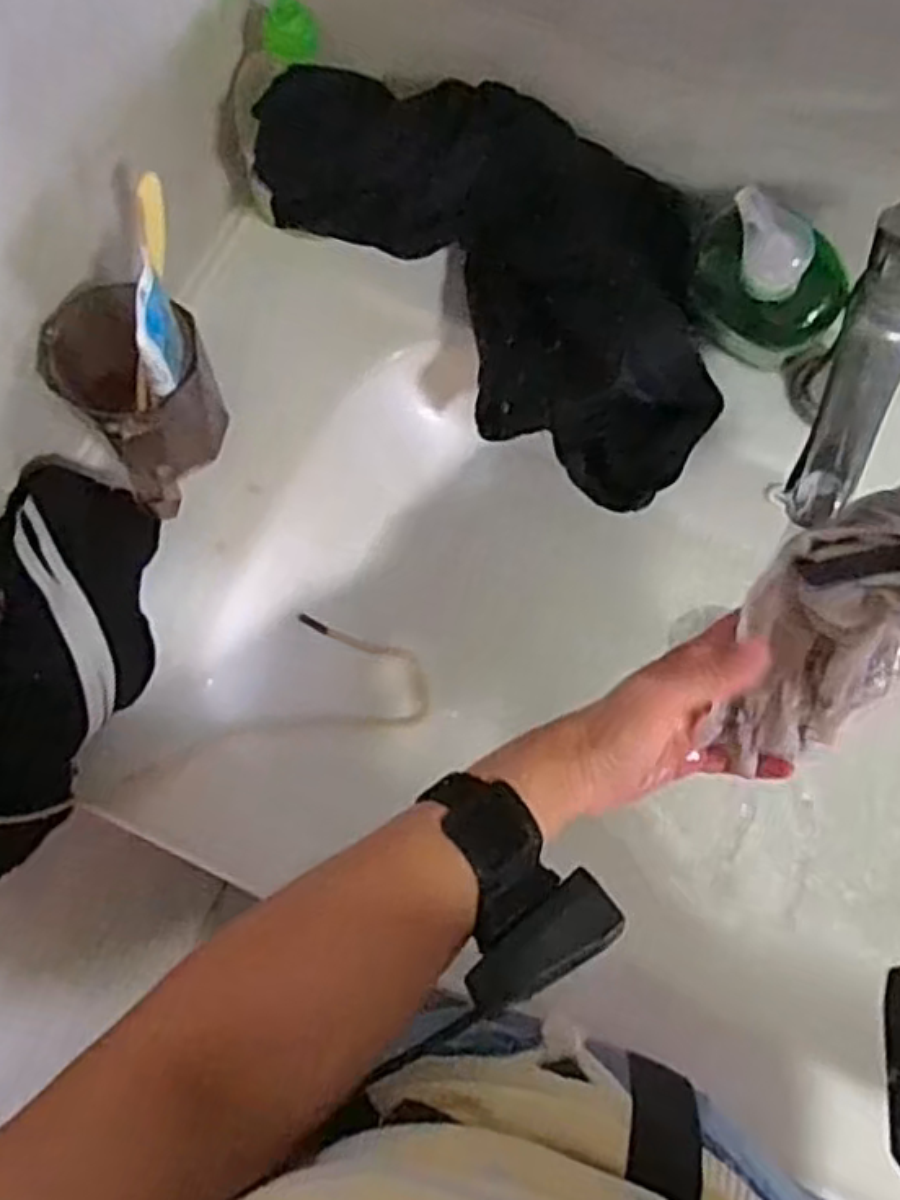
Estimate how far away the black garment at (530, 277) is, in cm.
56.0
